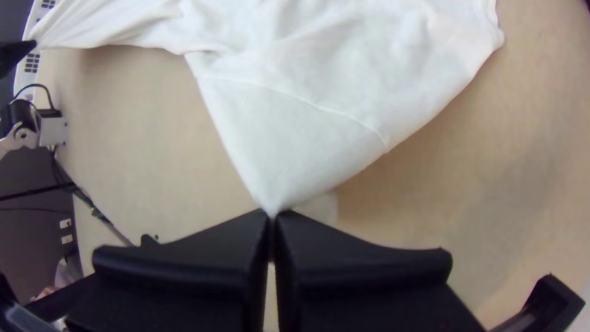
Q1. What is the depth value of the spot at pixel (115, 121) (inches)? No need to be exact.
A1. 11

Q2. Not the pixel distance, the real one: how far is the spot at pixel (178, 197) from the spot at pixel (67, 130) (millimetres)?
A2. 321

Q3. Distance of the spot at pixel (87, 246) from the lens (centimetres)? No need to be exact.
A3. 38

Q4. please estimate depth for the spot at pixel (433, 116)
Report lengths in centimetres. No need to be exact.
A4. 18

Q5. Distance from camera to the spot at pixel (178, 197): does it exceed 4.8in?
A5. yes

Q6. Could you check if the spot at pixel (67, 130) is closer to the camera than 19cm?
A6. no

